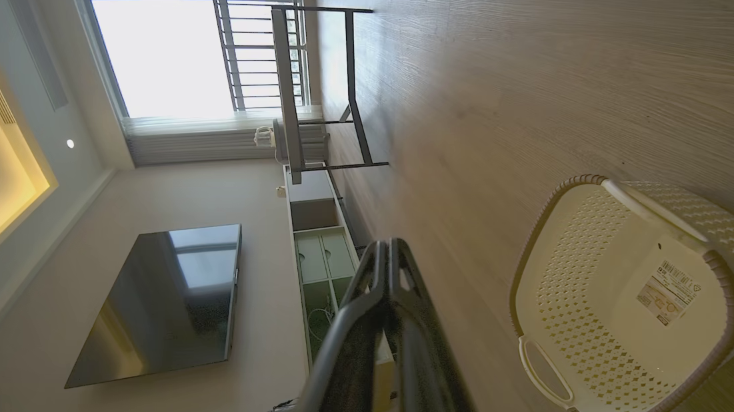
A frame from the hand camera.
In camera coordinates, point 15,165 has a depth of 2.3 meters.
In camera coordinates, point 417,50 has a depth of 1.1 meters.
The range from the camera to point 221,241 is 2.4 meters.
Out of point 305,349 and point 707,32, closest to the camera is point 707,32.
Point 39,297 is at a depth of 2.0 meters.
